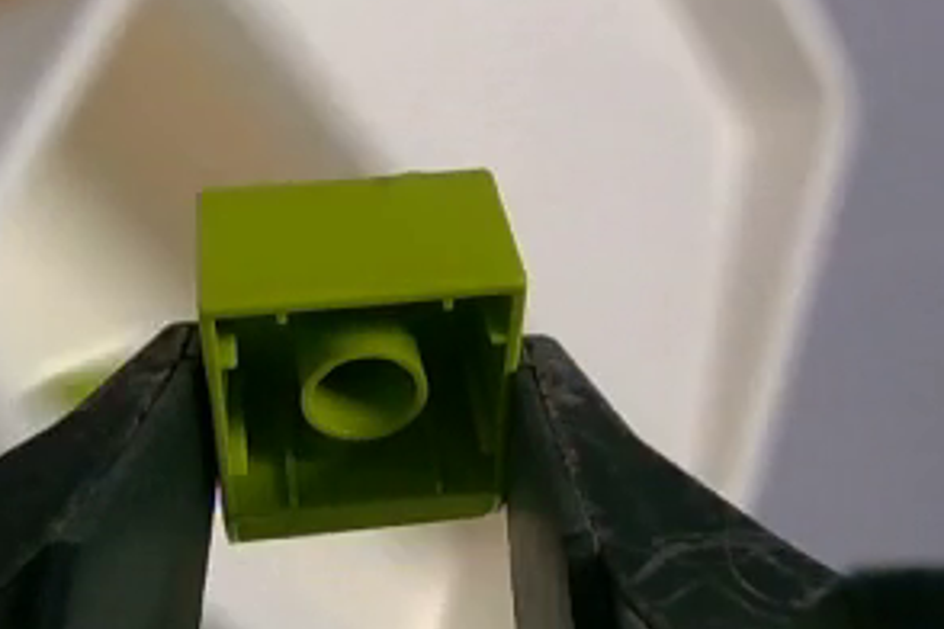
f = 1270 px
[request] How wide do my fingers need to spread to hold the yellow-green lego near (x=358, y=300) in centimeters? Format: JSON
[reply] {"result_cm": 3.1}
